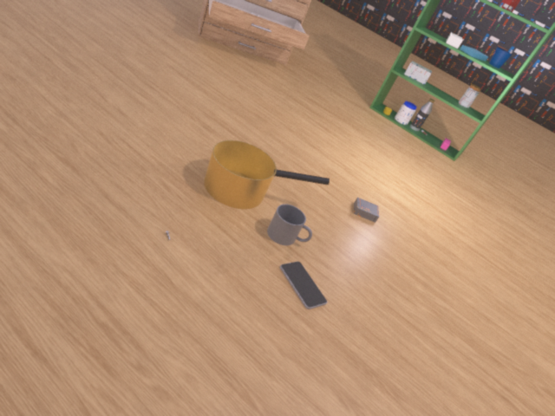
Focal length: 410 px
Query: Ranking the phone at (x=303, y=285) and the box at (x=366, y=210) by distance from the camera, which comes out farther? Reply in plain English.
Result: Looks like the box.
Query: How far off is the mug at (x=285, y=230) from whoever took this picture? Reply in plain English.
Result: Depth: 1.13 m.
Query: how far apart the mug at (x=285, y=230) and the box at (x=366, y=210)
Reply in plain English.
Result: Straight line: 0.41 m.
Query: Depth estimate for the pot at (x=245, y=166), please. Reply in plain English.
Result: 1.35 m.
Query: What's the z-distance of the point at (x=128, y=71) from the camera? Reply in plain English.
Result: About 1.64 m from the camera.
